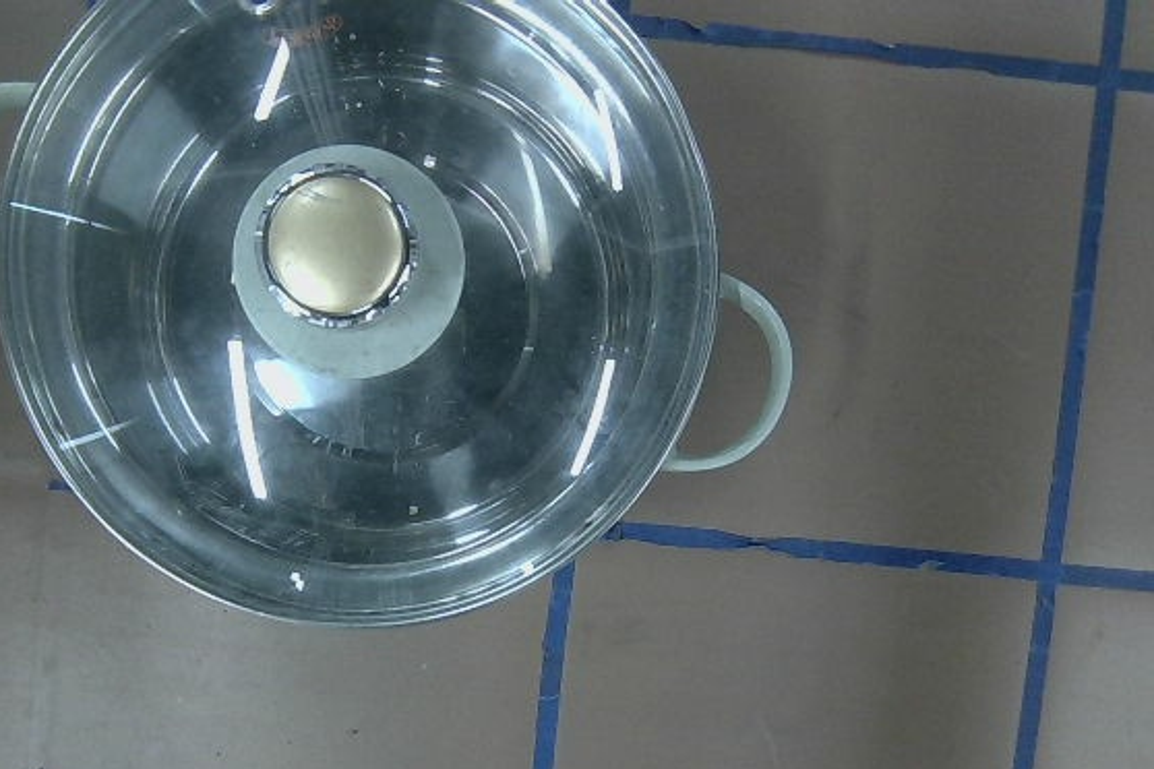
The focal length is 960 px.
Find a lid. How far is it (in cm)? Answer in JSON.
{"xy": [356, 269], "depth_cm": 26.3}
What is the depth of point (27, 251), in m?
0.323
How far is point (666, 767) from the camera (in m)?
0.472
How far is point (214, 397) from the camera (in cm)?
38.6
